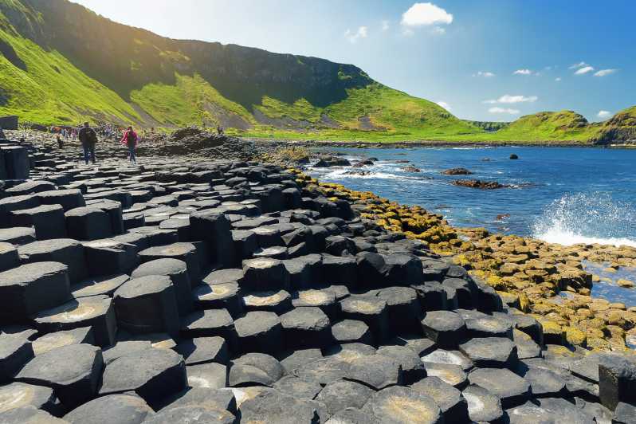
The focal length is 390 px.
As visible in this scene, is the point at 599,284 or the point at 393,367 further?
the point at 599,284

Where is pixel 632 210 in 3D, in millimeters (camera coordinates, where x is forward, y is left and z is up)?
(25812, -20657, 131)

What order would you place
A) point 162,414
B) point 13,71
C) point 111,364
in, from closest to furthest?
point 162,414 < point 111,364 < point 13,71

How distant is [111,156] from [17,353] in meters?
22.2

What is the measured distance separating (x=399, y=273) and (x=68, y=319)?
4.49 m

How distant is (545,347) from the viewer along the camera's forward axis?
6.36 m

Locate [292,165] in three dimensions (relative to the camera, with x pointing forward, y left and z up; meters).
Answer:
(42.41, 2.80, 5.03)

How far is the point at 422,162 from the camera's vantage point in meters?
58.6

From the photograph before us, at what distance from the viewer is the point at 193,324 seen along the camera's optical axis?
4.45 metres

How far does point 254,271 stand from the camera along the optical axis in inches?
220

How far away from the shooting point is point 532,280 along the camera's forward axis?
453 inches

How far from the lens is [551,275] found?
11695 millimetres

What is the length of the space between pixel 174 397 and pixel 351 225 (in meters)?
7.36

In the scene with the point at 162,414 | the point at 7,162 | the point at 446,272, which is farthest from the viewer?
the point at 7,162

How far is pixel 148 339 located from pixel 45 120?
187 feet

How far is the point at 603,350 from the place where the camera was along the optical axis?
7426mm

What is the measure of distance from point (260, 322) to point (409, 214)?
1330 cm

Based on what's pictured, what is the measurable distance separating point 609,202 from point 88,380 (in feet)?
115

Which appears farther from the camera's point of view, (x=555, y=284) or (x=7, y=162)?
(x=555, y=284)

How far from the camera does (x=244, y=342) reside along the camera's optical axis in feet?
14.7

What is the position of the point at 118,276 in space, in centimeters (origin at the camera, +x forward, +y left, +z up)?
(489, 249, -81)

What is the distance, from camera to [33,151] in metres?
15.5
